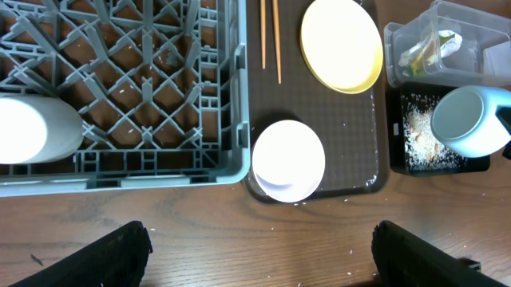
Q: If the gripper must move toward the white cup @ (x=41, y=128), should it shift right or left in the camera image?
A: left
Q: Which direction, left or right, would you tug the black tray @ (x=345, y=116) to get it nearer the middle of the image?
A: left
